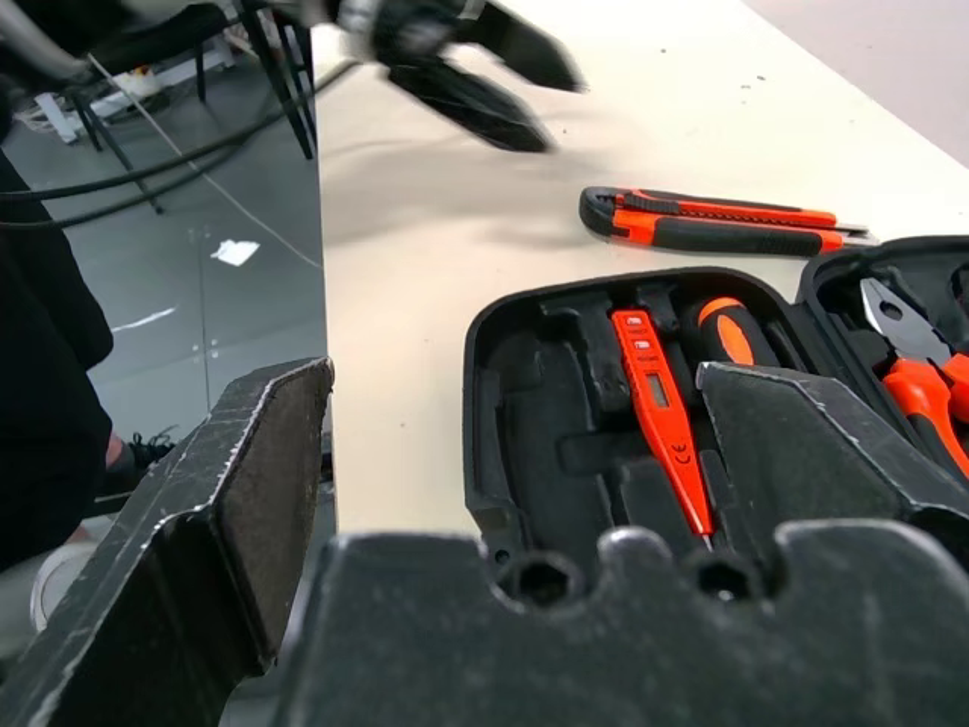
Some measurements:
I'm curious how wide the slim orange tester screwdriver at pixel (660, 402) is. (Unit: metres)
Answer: 0.018 m
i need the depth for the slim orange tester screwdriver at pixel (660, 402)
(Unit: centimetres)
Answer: 23.4 cm
